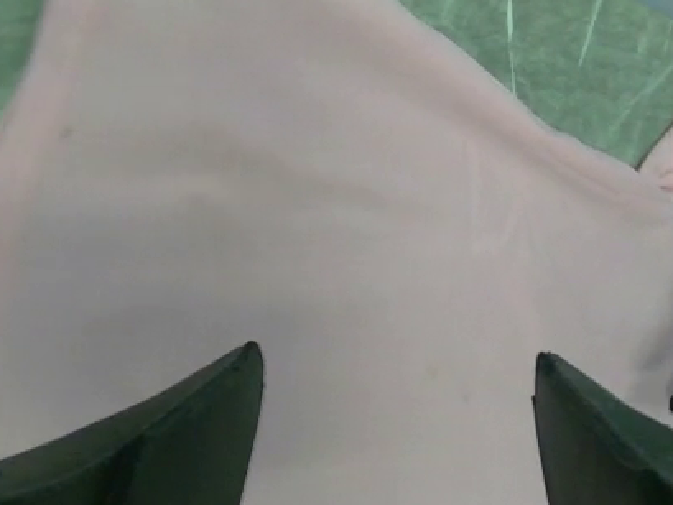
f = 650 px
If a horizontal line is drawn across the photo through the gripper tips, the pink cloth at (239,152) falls above it.
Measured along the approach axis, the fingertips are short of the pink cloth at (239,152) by 157 mm.
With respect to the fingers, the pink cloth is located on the left.
